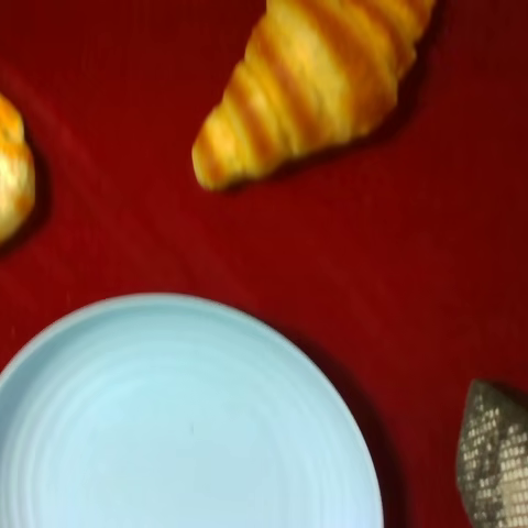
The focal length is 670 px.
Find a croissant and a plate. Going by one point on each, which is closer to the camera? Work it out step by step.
Croissant: at (321, 70), depth ≈ 33.0 cm
Plate: at (152, 411), depth ≈ 38.4 cm
Compare the depths: 33.0 < 38.4
Closer to the camera: croissant
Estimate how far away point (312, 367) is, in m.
0.34
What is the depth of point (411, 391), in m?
0.37
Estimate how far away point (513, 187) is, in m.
0.36
